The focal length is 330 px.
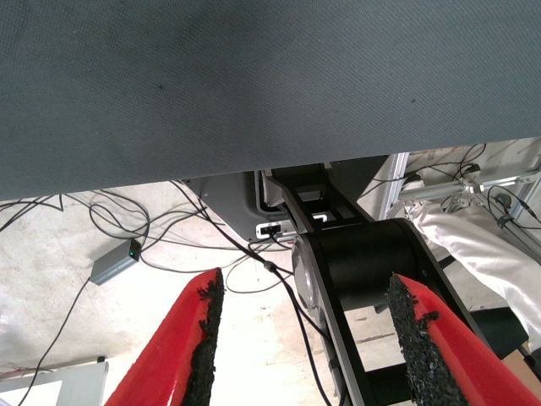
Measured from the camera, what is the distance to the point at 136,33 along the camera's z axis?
0.349ft

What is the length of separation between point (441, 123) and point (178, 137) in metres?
0.122

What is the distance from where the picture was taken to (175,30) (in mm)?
108

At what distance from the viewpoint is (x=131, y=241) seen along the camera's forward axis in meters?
1.316

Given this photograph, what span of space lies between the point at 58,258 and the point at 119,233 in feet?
0.895

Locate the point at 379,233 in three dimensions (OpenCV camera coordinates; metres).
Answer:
(0.148, 0.038, 0.474)

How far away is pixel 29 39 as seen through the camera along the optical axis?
0.333 feet

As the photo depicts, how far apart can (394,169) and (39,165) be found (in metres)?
1.227

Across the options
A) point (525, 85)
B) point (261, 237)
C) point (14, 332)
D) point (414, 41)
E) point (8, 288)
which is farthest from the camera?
point (14, 332)

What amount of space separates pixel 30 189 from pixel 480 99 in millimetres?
202

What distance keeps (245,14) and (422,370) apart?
117 millimetres

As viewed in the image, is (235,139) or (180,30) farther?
(235,139)

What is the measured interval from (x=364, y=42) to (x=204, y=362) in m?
0.121

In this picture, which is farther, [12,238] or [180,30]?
[12,238]

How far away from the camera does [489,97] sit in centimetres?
15.4

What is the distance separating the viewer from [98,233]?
4.157 ft

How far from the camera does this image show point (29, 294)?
54.66 inches

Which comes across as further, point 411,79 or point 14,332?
point 14,332

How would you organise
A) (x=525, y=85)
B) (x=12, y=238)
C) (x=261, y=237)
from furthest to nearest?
(x=12, y=238)
(x=261, y=237)
(x=525, y=85)

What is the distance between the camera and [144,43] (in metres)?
0.109

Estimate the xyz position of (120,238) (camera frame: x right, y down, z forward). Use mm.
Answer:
(-621, 130, 1305)

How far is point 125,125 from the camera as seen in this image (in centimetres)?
12.4

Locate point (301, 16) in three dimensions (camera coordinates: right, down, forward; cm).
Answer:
(0.9, -6.6, 11.4)
